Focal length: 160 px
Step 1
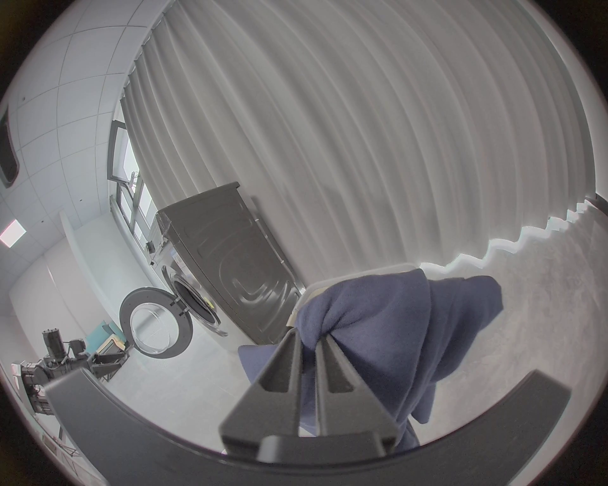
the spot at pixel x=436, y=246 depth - 68.5 cm
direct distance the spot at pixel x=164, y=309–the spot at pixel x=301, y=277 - 87.1 cm
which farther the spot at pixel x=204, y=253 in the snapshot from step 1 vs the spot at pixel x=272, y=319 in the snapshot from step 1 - the spot at pixel x=272, y=319 in the snapshot from step 1
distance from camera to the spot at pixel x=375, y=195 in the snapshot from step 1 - 71.4 cm
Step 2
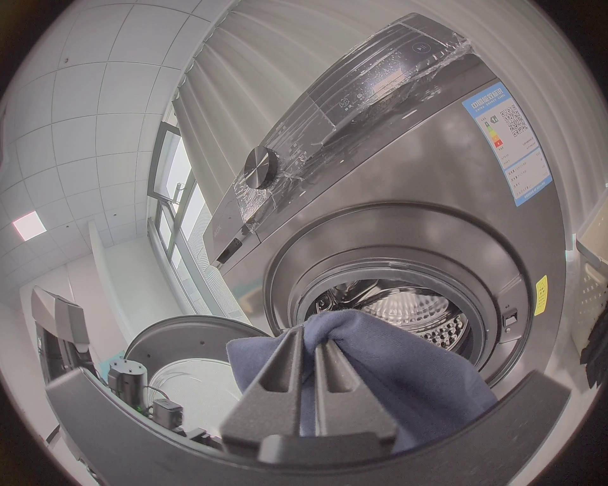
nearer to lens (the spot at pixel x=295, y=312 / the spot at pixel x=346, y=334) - the spot at pixel x=346, y=334
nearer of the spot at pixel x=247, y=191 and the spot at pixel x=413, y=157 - the spot at pixel x=413, y=157
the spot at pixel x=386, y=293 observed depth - 49.9 cm
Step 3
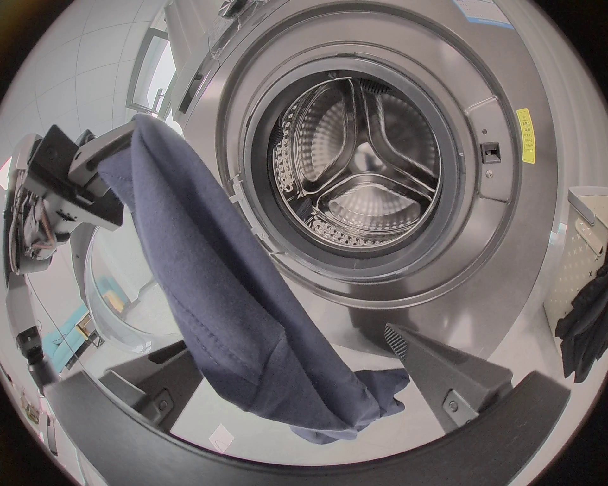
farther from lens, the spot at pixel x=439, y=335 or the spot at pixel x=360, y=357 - the spot at pixel x=360, y=357
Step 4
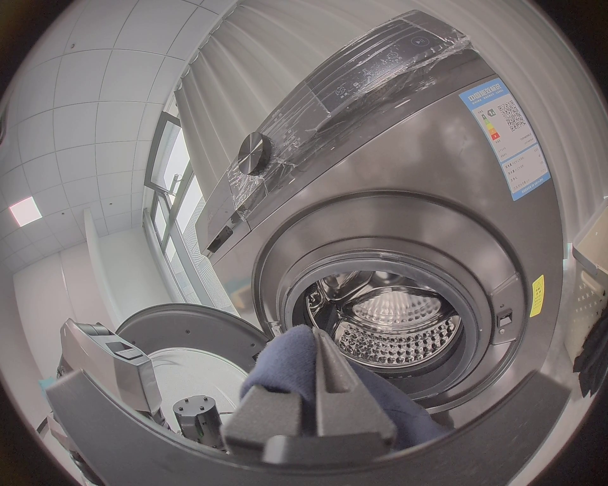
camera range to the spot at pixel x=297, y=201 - 20.5 cm
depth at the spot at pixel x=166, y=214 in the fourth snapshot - 233.9 cm
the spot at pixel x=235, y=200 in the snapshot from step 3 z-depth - 31.4 cm
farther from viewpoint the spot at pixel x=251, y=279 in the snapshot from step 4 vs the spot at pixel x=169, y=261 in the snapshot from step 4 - the spot at pixel x=169, y=261 in the snapshot from step 4
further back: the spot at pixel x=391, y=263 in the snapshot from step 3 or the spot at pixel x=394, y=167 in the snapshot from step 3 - the spot at pixel x=394, y=167 in the snapshot from step 3
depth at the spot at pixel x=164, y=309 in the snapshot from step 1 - 72.0 cm
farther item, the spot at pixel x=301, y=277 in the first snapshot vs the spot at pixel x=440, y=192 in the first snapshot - the spot at pixel x=301, y=277 in the first snapshot
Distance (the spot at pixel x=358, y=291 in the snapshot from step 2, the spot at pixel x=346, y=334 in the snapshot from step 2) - 52.2 cm
